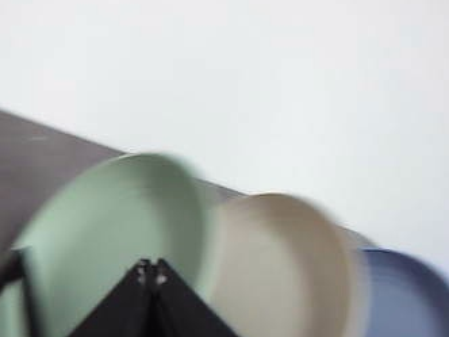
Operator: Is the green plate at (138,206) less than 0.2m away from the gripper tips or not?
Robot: nope
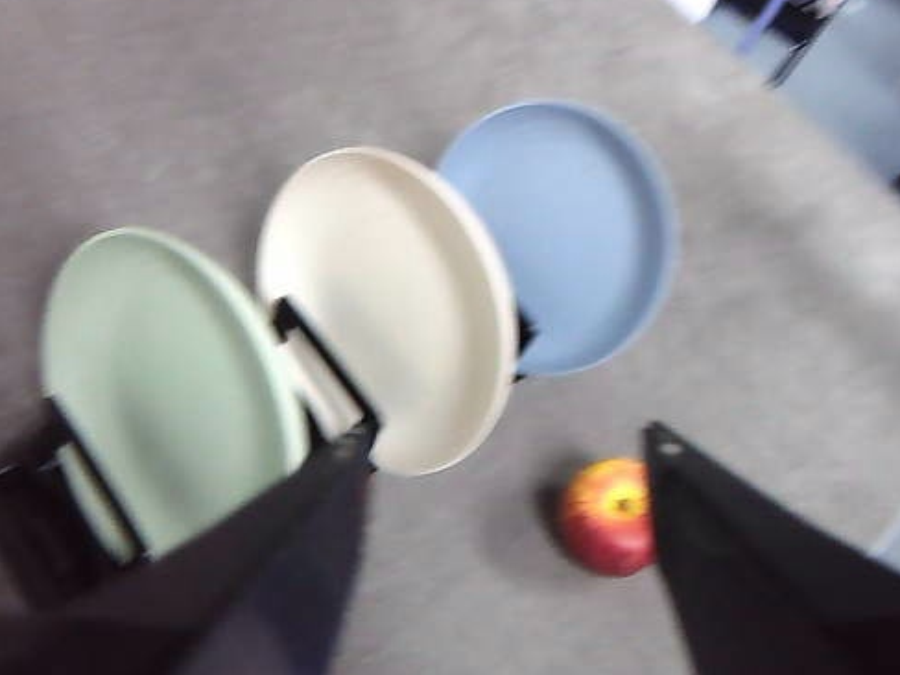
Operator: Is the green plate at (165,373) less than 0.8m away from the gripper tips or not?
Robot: yep
